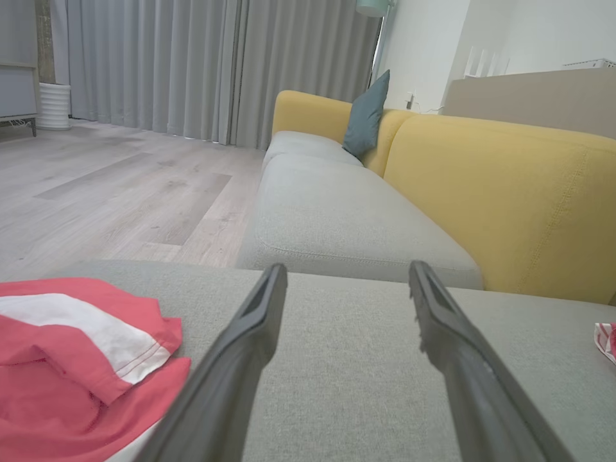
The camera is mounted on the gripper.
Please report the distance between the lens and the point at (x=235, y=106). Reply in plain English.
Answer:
Looking through the camera, the point at (x=235, y=106) is about 353.8 cm away.
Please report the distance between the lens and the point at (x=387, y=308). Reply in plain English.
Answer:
Looking through the camera, the point at (x=387, y=308) is about 40.5 cm away.
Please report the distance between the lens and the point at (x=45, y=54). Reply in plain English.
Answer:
Looking through the camera, the point at (x=45, y=54) is about 270.0 cm away.
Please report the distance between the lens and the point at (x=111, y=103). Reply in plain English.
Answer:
Looking through the camera, the point at (x=111, y=103) is about 345.7 cm away.
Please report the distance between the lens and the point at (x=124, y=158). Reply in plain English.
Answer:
Looking through the camera, the point at (x=124, y=158) is about 234.0 cm away.
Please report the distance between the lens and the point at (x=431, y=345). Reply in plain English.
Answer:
Looking through the camera, the point at (x=431, y=345) is about 7.8 cm away.
